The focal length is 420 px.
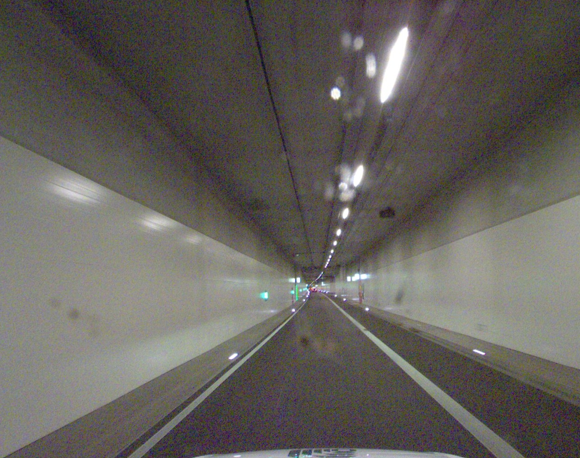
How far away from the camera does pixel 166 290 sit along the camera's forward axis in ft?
27.1

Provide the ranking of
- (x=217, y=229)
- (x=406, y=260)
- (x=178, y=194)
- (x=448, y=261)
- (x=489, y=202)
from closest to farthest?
(x=178, y=194)
(x=489, y=202)
(x=217, y=229)
(x=448, y=261)
(x=406, y=260)

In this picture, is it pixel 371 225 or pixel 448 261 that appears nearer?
pixel 448 261

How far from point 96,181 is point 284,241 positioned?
2349 centimetres

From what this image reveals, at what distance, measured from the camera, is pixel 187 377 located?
23.6 feet

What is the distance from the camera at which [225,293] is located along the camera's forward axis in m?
13.2

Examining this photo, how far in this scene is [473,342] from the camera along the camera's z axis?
10500 millimetres

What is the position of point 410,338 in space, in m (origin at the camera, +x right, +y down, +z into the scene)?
(3.67, 3.28, 12.22)

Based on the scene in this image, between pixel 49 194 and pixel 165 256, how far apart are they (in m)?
3.48

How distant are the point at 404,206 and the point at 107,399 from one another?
15.0 meters

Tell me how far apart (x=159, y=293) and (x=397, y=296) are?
18.5 meters

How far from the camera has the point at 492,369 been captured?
283 inches

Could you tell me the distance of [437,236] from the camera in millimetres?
15574

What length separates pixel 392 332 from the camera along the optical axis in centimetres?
1399

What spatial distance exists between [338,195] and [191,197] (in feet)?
20.4

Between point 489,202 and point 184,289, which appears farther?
point 489,202

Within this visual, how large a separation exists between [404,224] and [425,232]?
4184 mm

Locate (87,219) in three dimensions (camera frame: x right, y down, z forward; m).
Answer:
(-2.62, -0.09, 5.73)

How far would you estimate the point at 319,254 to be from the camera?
4111 centimetres

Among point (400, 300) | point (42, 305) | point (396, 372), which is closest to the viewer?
point (42, 305)

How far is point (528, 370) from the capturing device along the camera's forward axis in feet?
22.4

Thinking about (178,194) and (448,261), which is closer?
(178,194)

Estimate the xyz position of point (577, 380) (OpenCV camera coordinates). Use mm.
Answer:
(4404, 2267, 5870)
